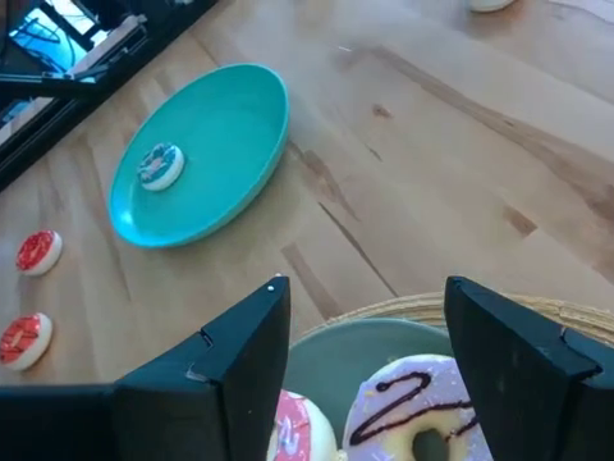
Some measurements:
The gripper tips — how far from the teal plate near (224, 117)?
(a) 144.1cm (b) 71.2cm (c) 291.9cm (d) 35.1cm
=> (d) 35.1cm
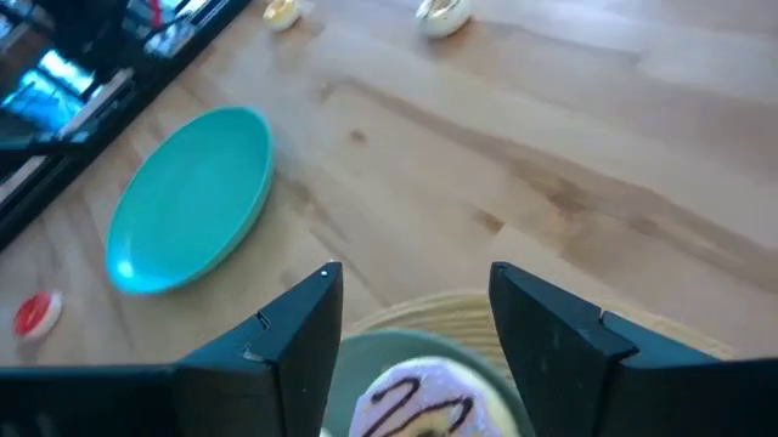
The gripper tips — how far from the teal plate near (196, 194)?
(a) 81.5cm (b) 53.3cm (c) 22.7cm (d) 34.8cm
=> (d) 34.8cm
